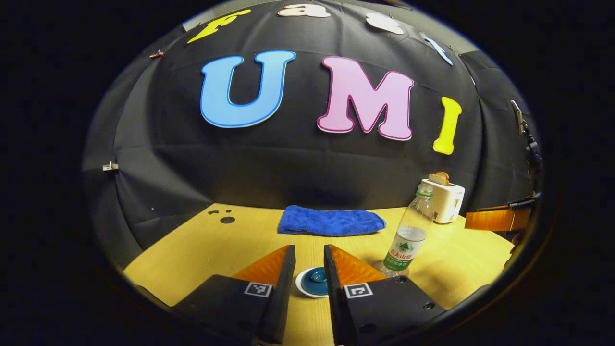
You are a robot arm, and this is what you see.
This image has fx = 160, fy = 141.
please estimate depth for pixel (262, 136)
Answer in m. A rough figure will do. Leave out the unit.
0.45
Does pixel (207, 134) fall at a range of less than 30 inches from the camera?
yes
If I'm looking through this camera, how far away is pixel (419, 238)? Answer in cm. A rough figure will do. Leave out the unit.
18
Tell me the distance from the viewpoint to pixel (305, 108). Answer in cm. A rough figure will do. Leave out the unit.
42
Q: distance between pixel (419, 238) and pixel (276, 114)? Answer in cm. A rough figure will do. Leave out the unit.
49
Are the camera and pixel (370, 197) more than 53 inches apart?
no
